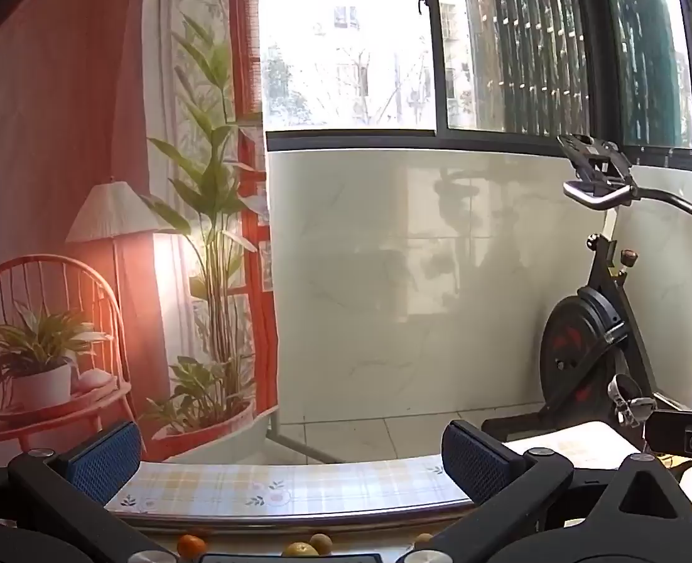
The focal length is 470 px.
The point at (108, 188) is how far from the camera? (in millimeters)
about 915 millimeters

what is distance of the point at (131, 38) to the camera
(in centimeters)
about 89.1 centimeters

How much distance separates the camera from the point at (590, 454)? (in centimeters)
about 66.4 centimeters

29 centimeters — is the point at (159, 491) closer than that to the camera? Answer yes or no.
no

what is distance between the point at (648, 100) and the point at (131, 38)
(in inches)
about 71.0 inches

